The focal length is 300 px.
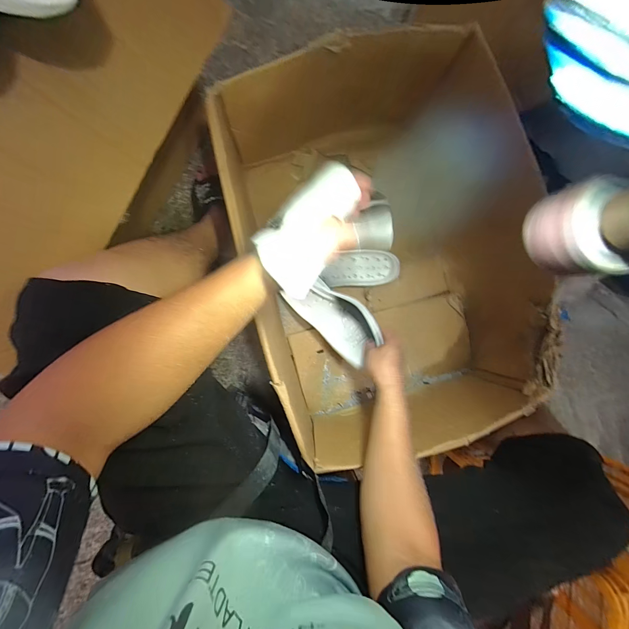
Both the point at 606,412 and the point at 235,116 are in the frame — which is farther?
the point at 606,412

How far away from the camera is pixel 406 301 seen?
76.7 cm

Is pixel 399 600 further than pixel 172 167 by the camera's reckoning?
No

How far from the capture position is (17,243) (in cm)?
37.0

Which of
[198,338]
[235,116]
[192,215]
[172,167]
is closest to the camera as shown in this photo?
[198,338]

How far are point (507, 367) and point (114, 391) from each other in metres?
0.72

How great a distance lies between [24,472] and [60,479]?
19 mm

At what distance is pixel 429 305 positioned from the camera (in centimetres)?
76.8

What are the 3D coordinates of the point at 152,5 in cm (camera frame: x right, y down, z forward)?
(-19.7, -37.6, 36.1)

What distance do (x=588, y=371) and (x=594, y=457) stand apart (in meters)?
0.68

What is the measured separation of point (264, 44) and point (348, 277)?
0.65m

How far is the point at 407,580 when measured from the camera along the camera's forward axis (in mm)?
310

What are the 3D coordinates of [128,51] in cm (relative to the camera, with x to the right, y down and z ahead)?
(-22.8, -32.2, 36.4)

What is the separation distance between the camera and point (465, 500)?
2.901 feet

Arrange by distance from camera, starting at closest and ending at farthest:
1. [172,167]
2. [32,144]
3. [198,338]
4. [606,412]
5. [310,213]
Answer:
[198,338] < [310,213] < [32,144] < [172,167] < [606,412]

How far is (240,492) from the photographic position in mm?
379

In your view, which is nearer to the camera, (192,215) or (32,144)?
(32,144)

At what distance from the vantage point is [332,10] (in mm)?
789

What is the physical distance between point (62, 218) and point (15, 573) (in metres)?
0.40

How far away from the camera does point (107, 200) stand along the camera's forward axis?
42.3 centimetres

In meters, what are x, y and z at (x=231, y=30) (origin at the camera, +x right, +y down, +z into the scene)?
(-0.212, -0.726, 0.759)

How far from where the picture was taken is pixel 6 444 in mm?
180

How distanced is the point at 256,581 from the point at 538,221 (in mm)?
347
